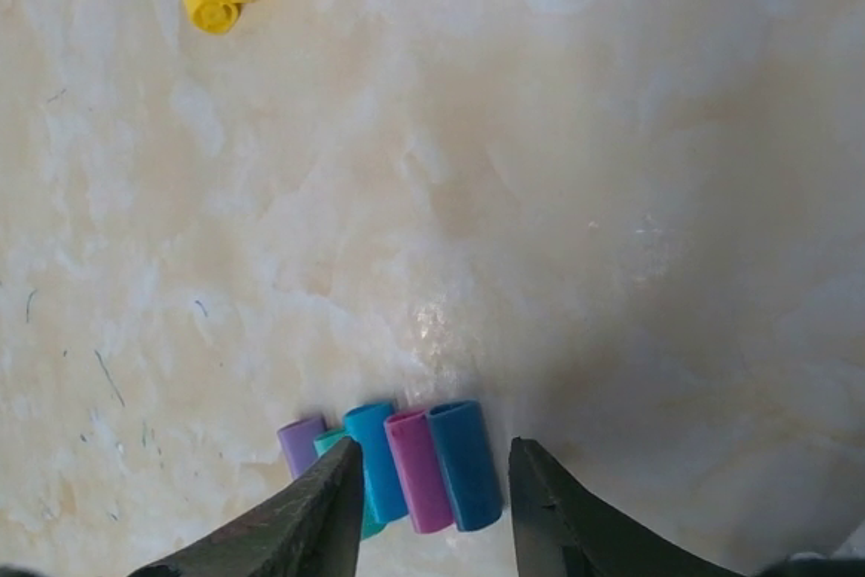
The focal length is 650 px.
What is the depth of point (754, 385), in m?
0.124
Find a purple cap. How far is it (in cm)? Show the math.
Location: (412, 446)
Opposite edges: (403, 411), (434, 531)
Span in the image = √((434 - 403)² + (531 - 411)²) = 124 px
True span ≈ 3.1 cm
Depth = focal length × true span / span in the image = 650 × 3.1 / 124 = 16.2 cm
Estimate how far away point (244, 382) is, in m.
0.201
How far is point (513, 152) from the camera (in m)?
0.139
